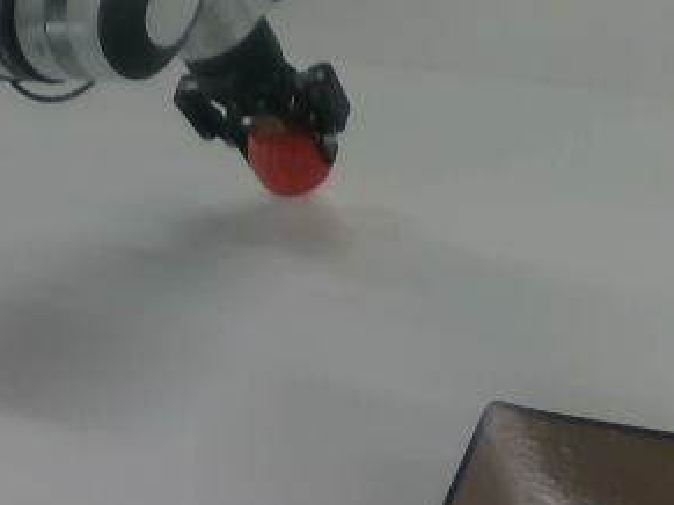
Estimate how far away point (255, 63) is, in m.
1.10
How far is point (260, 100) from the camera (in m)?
1.14
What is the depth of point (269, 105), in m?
1.14
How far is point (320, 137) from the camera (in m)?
1.17
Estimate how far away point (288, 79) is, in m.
1.13
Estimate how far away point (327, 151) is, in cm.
118.4
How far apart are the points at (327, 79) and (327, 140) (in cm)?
6.9
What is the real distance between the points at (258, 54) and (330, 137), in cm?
11.7
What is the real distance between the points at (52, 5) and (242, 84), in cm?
20.2
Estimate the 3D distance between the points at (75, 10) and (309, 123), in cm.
27.9
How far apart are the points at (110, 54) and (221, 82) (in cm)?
17.2
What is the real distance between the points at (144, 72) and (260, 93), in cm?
18.5
